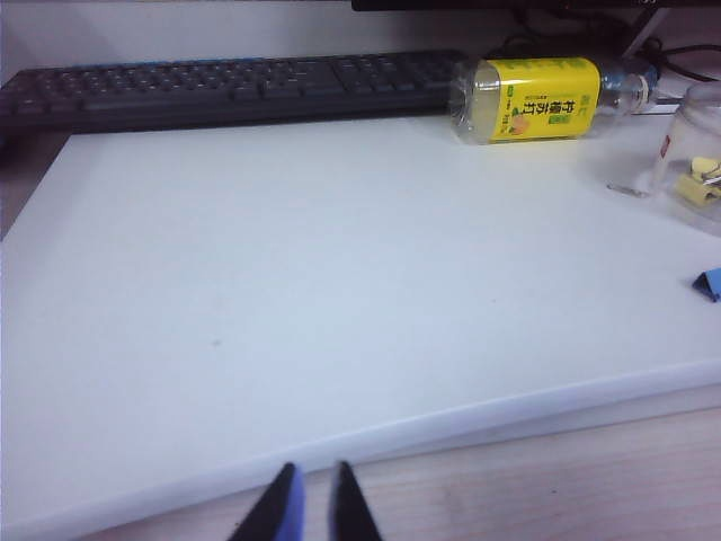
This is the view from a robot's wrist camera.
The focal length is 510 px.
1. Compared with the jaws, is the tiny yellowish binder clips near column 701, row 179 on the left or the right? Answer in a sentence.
For the tiny yellowish binder clips near column 701, row 179, it's right.
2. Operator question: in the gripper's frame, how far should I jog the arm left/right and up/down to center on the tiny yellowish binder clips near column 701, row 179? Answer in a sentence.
To center the tiny yellowish binder clips near column 701, row 179 on the tool axis, the gripper moves 22.1 centimeters right and 3.0 centimeters down.
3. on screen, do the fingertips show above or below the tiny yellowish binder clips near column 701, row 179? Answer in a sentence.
In the 2D image, the fingertips are below the tiny yellowish binder clips near column 701, row 179.
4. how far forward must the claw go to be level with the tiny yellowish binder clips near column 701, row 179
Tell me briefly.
Around 25.7 centimeters forward.
